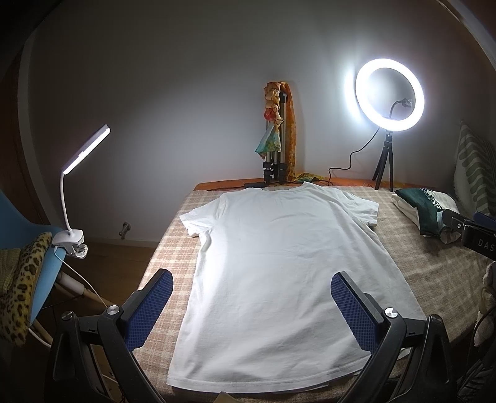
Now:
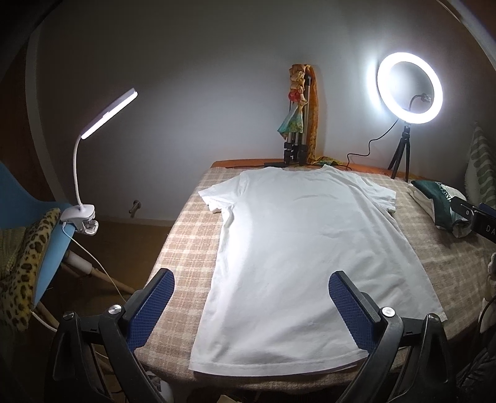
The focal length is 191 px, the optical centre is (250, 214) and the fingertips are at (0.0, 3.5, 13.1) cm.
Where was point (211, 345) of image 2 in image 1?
[186, 363]
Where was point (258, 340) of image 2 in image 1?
[228, 360]
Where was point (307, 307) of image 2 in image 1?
[277, 328]
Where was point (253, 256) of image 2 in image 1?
[226, 280]
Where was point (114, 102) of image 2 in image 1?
[90, 140]
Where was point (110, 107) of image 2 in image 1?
[86, 145]
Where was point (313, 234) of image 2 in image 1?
[288, 255]
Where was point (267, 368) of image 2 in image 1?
[236, 386]
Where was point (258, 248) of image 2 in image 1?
[232, 271]
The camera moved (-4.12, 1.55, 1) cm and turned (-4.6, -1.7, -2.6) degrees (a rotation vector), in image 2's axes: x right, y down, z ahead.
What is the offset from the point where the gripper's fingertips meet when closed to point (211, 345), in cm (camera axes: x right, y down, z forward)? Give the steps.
In image 1: (186, 363)
Lens distortion: too large to triangulate
Estimated depth ≈ 19.8 cm
Right of the camera ≈ -4.9 cm
Down from the camera ≈ 16.6 cm
Offset = (right, down, depth) - fingertips = (-4.9, 16.6, 19.8) - (0.0, 3.5, 13.1) = (-4.9, 13.1, 6.7) cm
Would closing now pinch that exact spot? no
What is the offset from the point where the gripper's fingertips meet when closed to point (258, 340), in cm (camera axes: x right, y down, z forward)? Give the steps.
In image 1: (228, 360)
Lens distortion: too large to triangulate
Estimated depth ≈ 20.3 cm
Right of the camera ≈ 0.9 cm
Down from the camera ≈ 15.9 cm
Offset = (right, down, depth) - fingertips = (0.9, 15.9, 20.3) - (0.0, 3.5, 13.1) = (0.9, 12.4, 7.2) cm
Would closing now pinch that exact spot? no
